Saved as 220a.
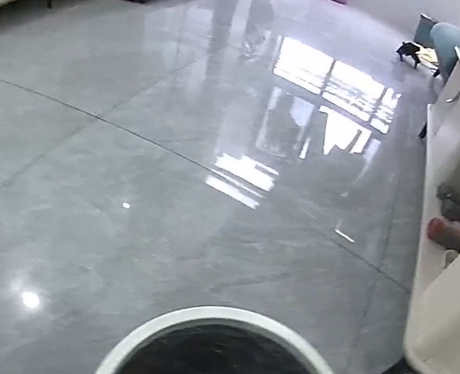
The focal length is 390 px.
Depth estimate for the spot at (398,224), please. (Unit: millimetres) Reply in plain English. Depth: 978 mm.
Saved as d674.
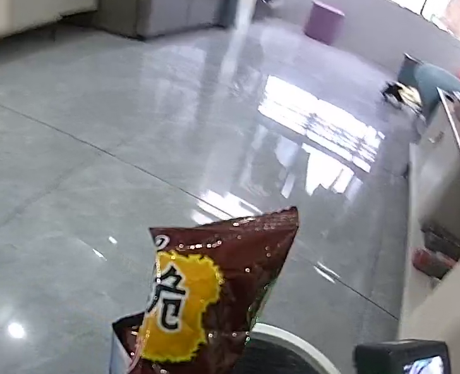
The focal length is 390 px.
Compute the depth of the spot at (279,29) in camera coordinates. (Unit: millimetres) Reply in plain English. It's 3348 mm away.
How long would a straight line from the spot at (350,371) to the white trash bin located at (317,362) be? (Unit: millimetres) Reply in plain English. Approximately 389 mm.
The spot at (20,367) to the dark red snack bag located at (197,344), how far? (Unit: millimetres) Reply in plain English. The distance is about 587 mm.
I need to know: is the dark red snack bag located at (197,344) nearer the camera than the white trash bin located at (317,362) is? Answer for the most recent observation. yes
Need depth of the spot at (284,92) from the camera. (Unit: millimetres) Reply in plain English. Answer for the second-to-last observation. 1356 mm, roughly.
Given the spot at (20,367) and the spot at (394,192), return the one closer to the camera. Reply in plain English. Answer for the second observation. The spot at (20,367) is the nearer one.
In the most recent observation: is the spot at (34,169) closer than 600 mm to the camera no
